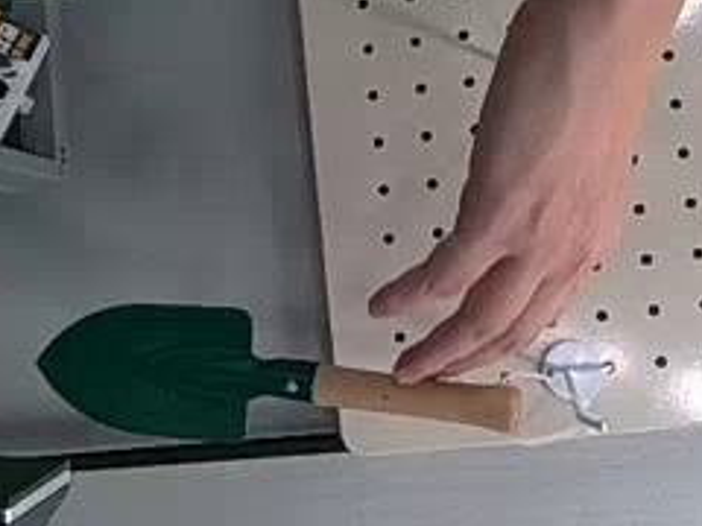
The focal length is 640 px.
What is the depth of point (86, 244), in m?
0.424
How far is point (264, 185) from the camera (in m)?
0.413
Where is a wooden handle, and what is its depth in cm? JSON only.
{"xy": [484, 407], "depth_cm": 26.8}
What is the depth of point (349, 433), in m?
0.367
